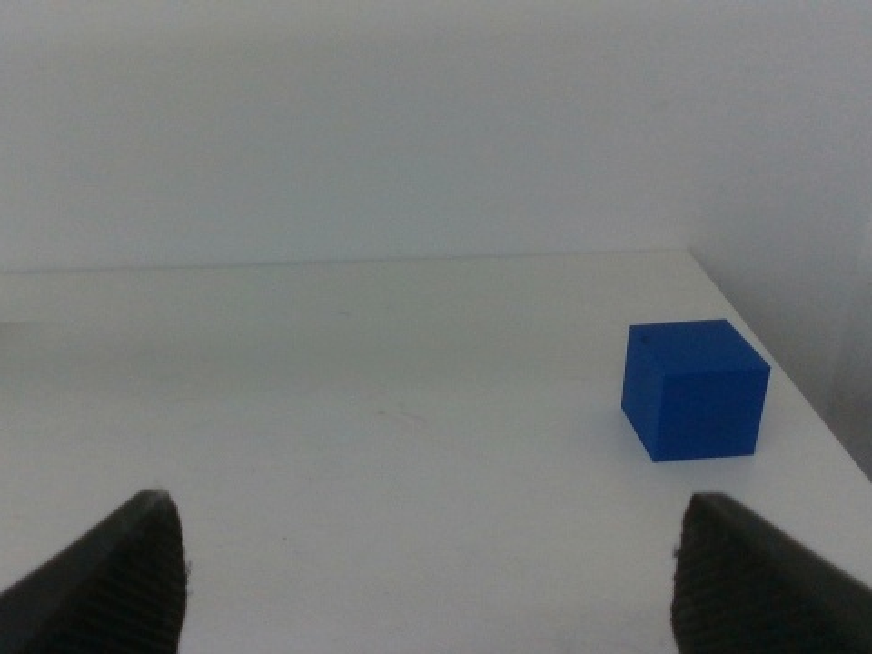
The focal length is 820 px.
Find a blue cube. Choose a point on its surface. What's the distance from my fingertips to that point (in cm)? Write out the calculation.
Where the fingertips would meet: pixel (427, 552), depth ≈ 11.9 cm
Blue cube: pixel (698, 371), depth ≈ 37.6 cm
Ahead = object depth - fingertip depth = 37.6 - 11.9 = 25.7 cm
Right of the fingertips ≈ 14.0 cm
Down from the fingertips ≈ -1.4 cm
Distance = √(ahead² + right² + down²) = √(25.7² + 14.0² + (-1.4)²) = 29.3 cm
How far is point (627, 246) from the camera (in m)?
0.65
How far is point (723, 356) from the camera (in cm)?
38.7
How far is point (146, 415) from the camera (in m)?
0.46
